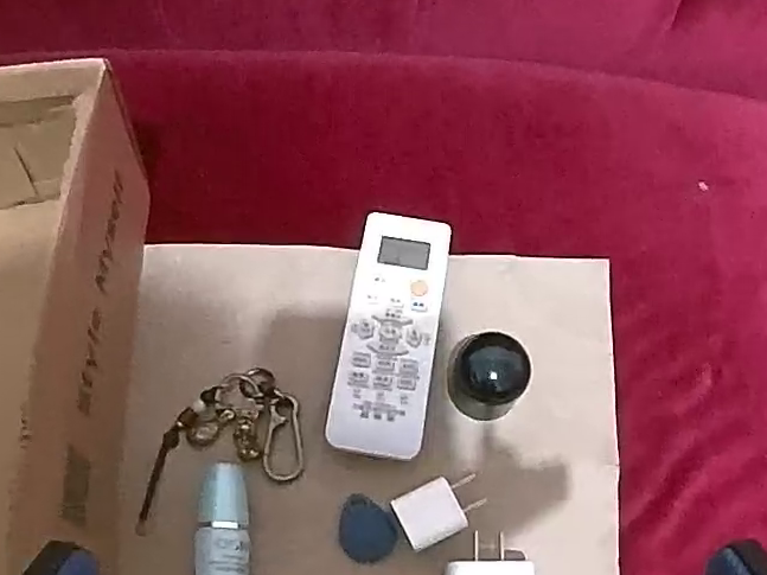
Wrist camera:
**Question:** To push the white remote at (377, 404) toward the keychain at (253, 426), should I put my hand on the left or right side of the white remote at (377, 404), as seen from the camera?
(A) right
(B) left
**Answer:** (A) right

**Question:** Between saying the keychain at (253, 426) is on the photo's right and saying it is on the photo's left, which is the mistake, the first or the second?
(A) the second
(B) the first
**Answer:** (B) the first

